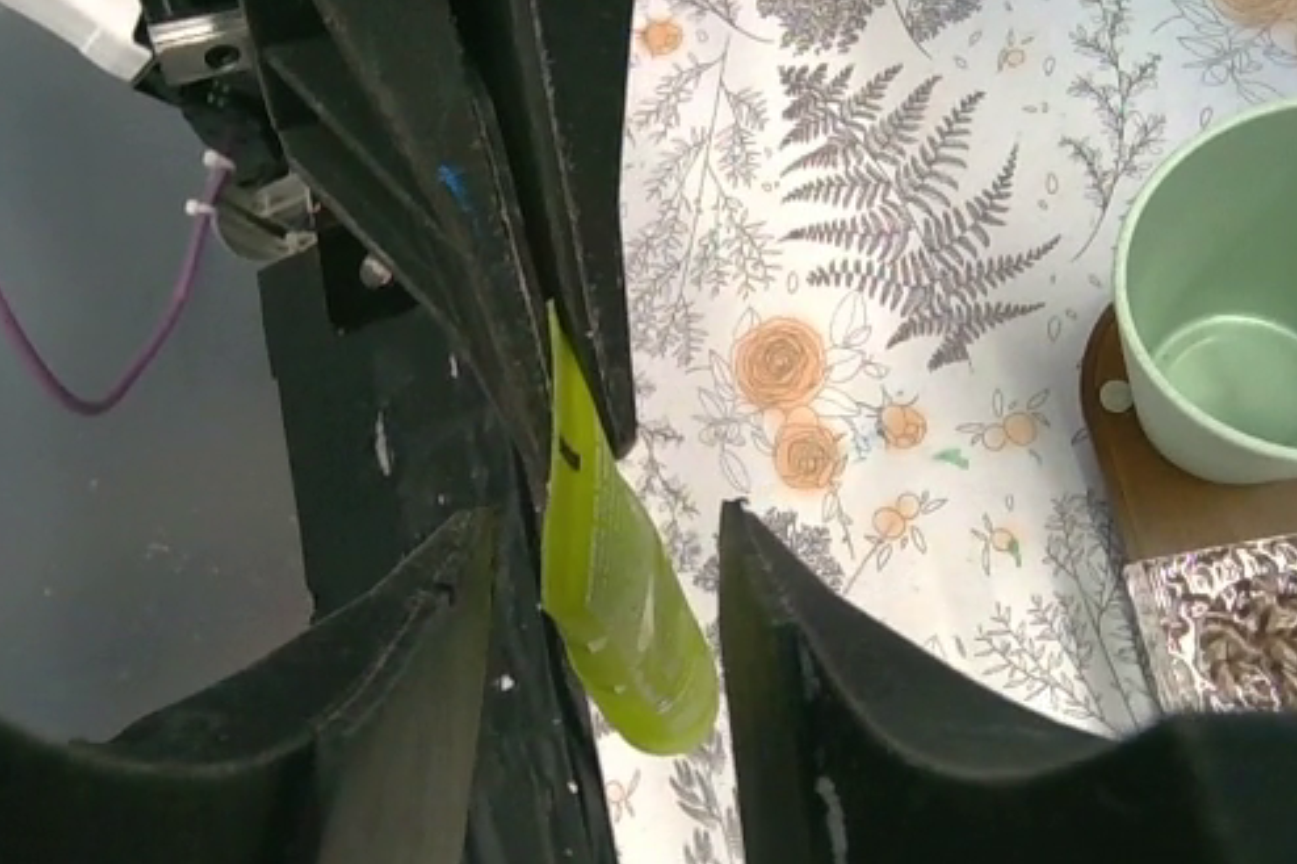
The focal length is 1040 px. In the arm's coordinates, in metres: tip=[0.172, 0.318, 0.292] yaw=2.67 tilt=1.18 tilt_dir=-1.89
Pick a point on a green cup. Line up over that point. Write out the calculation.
Green cup: at (1287, 248)
Spot straight below the gripper: (605, 530)
Gap right in the image: about 0.138 m
Gap up in the image: about 0.102 m
Image right, in the arm's axes = (cos(yaw), sin(yaw)) = (cos(2.67), sin(2.67)) = (-0.891, 0.454)
Image up, in the arm's axes = (-sin(yaw), cos(yaw)) = (-0.454, -0.891)
Move = gap right * image right + gap up * image up = 0.138 * (-0.891, 0.454) + 0.102 * (-0.454, -0.891) = (-0.169, -0.028) m
Goal = tip + move = (0.172, 0.318) + (-0.169, -0.028) = (0.003, 0.290) m
Distance to move = sqrt((-0.169)^2 + (-0.028)^2) = 0.171 m
Lined up before the move (within 0.02 m)? 0.171 >= 0.02, so no
